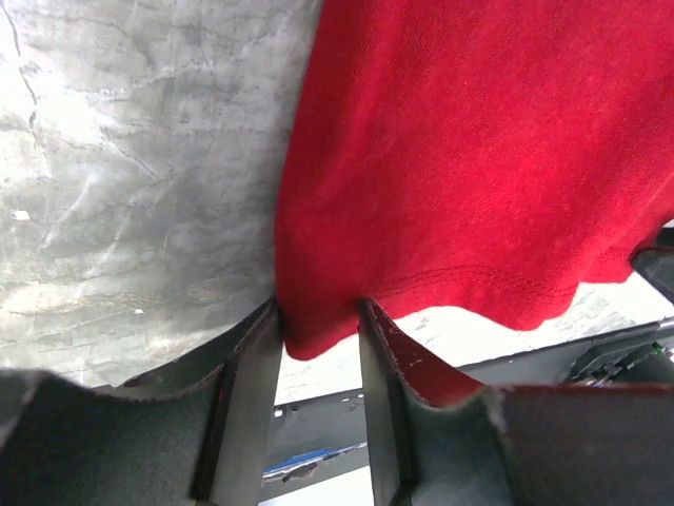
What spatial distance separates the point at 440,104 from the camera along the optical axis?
4.47 inches

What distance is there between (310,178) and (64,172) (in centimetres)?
5.7

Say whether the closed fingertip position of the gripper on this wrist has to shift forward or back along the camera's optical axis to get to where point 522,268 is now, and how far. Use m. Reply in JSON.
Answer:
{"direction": "forward", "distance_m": 0.030}

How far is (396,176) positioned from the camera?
0.12m

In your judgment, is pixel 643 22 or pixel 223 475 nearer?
pixel 223 475

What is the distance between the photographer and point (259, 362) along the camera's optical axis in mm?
111

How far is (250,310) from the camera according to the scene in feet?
0.48

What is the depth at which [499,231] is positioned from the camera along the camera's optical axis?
16.3 cm

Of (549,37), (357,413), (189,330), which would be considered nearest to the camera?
(549,37)

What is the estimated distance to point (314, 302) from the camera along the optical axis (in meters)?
0.14

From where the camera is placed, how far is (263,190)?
11.4 centimetres

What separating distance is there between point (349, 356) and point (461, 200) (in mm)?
97

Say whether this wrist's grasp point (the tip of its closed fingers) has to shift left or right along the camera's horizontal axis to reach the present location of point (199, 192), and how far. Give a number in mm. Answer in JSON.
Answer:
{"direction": "left", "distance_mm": 29}

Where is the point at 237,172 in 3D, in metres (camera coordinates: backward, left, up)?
(-0.107, 0.025, 0.022)

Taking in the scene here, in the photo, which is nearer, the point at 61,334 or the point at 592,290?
the point at 61,334

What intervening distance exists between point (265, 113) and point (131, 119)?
0.03m

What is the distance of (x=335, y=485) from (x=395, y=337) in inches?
11.35

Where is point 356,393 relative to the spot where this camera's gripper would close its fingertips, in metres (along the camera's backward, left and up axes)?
(-0.084, -0.018, -0.061)

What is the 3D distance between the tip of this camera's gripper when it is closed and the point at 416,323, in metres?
0.07

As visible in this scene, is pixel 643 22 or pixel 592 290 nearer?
pixel 643 22

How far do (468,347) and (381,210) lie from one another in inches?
6.16

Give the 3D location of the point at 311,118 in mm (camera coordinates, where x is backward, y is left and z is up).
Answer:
(-101, 6, 34)

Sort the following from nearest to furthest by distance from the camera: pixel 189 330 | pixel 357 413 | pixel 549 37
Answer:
pixel 549 37, pixel 189 330, pixel 357 413

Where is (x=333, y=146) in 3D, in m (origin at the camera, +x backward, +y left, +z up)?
(-0.106, 0.001, 0.028)

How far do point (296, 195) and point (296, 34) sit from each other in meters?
0.04

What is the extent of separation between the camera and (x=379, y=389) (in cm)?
8.3

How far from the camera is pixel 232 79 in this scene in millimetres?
90
